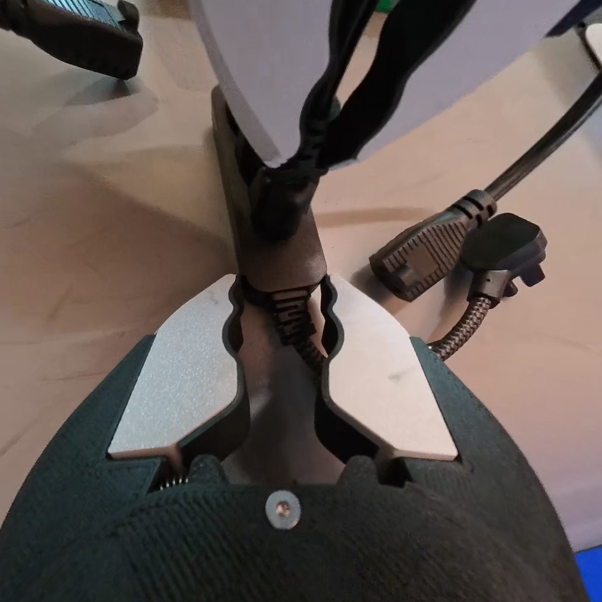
pixel column 193, row 27 depth:
19.4 centimetres
front-most of the black plug at pixel column 279, row 208, pixel column 324, row 478:
the black plug at pixel column 279, row 208
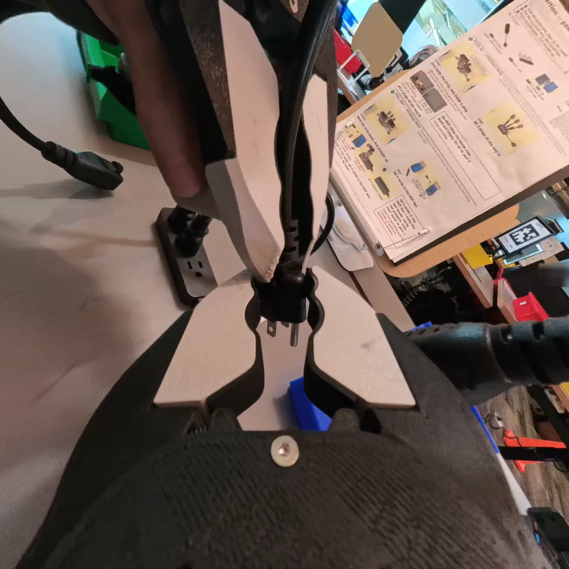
the instruction sheet at pixel column 446, row 138 depth:
41.7 centimetres
front-most of the black power strip at pixel column 191, row 277, the black three-prong plug at pixel column 283, row 303:
the black three-prong plug
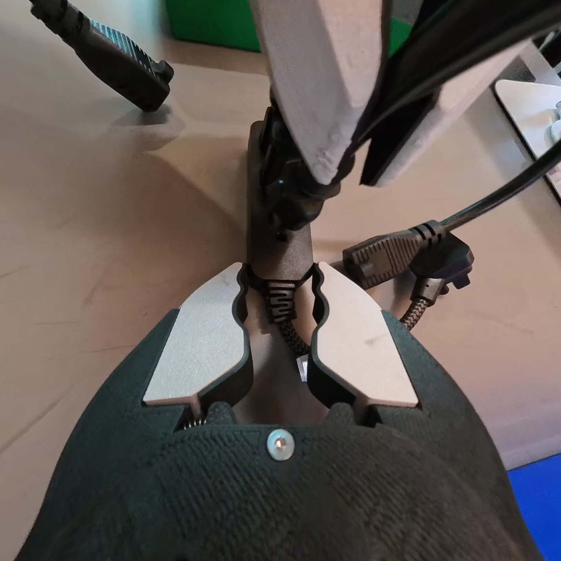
the dark power strip at pixel column 279, row 246 depth:
13.5 centimetres
front-most of pixel column 11, row 299, the green box at pixel column 212, row 21:
pixel column 11, row 299
